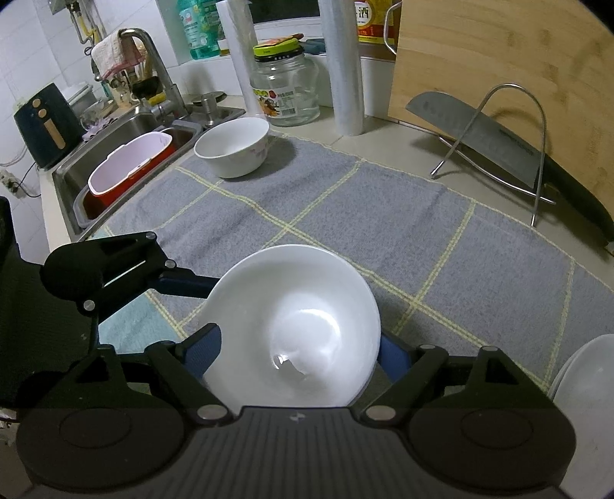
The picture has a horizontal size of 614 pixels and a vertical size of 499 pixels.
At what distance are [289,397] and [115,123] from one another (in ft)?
3.488

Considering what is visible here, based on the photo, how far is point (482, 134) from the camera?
0.786 ft

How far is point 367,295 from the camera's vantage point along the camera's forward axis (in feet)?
0.455

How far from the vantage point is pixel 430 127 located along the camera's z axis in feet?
0.937

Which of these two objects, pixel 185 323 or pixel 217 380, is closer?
pixel 217 380

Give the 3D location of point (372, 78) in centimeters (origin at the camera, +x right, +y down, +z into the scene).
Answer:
(11.5, -28.9, 36.8)

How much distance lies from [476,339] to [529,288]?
0.086m

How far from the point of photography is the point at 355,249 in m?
0.270

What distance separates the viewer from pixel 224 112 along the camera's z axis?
0.535m

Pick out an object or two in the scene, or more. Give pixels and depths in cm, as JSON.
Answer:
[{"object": "grey mat", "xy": [384, 214], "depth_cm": 28.9}]

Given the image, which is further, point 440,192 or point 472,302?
point 440,192

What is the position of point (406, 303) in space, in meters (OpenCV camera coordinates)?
(0.091, 0.034, 0.229)

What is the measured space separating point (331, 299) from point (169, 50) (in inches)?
34.27

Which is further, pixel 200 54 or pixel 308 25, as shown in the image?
pixel 200 54

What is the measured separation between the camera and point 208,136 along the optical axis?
372 millimetres

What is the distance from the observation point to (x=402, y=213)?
287 millimetres

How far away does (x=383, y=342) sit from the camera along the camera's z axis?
0.120 m

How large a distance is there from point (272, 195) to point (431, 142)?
0.814ft
